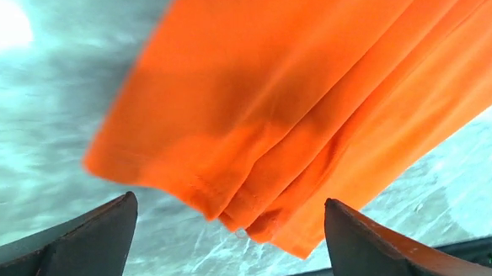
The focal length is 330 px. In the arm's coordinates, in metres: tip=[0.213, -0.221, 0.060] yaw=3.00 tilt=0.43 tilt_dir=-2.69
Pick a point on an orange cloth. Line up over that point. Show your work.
Orange cloth: at (289, 84)
Spot straight below the gripper: (203, 149)
Error right in the image ≈ 0.049 m
Error up in the image ≈ 0.032 m
Image right, in the arm's axes = (cos(yaw), sin(yaw)) = (cos(3.00), sin(3.00)) = (-0.990, 0.141)
Image up, in the arm's axes = (-sin(yaw), cos(yaw)) = (-0.141, -0.990)
Move = error right × image right + error up × image up = 0.049 × (-0.990, 0.141) + 0.032 × (-0.141, -0.990) = (-0.053, -0.025) m
New position = tip + move = (0.213, -0.221) + (-0.053, -0.025) = (0.160, -0.246) m
Length of the move = √((-0.053)² + (-0.025)²) = 0.059 m
Lined up before the move (within 0.02 m)? 0.059 ≥ 0.02, so no
